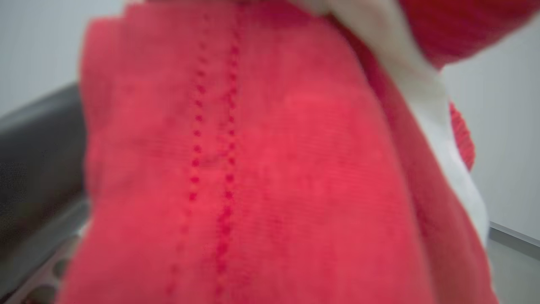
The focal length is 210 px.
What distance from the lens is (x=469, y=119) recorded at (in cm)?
54.1
